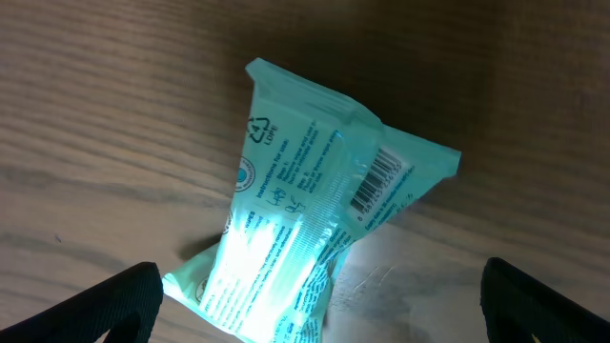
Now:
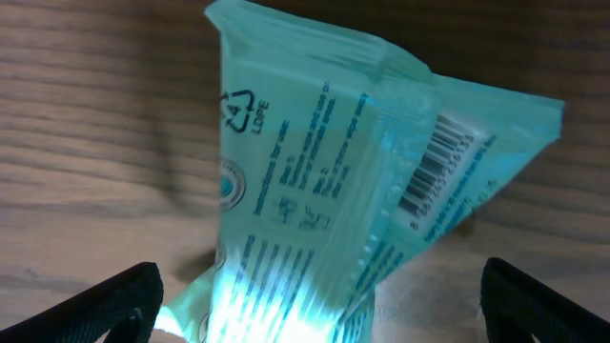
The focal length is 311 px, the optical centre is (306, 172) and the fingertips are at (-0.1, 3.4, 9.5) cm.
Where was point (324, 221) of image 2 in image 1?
[302, 208]
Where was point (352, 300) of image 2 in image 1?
[314, 268]
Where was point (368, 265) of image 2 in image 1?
[327, 243]
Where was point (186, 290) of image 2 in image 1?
[188, 261]
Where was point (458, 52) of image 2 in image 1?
[402, 114]
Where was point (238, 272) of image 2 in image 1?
[239, 236]
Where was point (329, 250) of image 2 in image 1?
[303, 228]
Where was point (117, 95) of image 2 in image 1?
[168, 109]
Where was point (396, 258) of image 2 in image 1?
[345, 239]
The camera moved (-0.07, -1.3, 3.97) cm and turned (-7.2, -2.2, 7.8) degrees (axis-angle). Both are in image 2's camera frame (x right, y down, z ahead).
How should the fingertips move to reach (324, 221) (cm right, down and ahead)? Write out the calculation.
Same point in image 1: (302, 208)
Lens distortion: small
Without the rotation = (302, 208) rotated by (7.2, 2.2, -7.8) degrees = (316, 168)
Disparity in y = 168 - 221 = -53 px
Pixels from centre = 168 - 172 = -4 px
Depth = (focal length * move down - pixels from centre * move ahead) / disparity = (311 * (-1.3) - (-4) * 3.97) / (-53) = (-404.3 - (-15.88)) / (-53) = -388.42 / (-53) = 7.3 cm
Right of the camera = (x - centre x) * depth / focal length = (324 - 306) * 7.3 / 311 = 0.4 cm
Down from the camera = (y - centre y) * depth / focal length = (221 - 172) * 7.3 / 311 = 1.2 cm
From the fingertips = (right, down, depth) - fingertips = (0.4, 1.2, 7.3) - (-0.1, 3.4, 9.5) = (0.5, -2.2, -2.2) cm
Would closing now pinch that exact spot? no
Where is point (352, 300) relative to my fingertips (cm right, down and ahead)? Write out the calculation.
Same point in image 1: (314, 268)
Lens distortion: small
Without the rotation = (314, 268) rotated by (7.2, 2.2, -7.8) degrees = (336, 224)
Disparity in y = 224 - 300 = -76 px
Pixels from centre = 224 - 172 = 52 px
Depth = (focal length * move down - pixels from centre * move ahead) / disparity = (311 * (-1.3) - 52 * 3.97) / (-76) = (-404.3 - 206.44) / (-76) = -610.74 / (-76) = 8.0 cm
Right of the camera = (x - centre x) * depth / focal length = (352 - 306) * 8.0 / 311 = 1.2 cm
Down from the camera = (y - centre y) * depth / focal length = (300 - 172) * 8.0 / 311 = 3.3 cm
From the fingertips = (right, down, depth) - fingertips = (1.2, 3.3, 8.0) - (-0.1, 3.4, 9.5) = (1.3, -0.1, -1.5) cm
Would closing now pinch that exact spot? yes
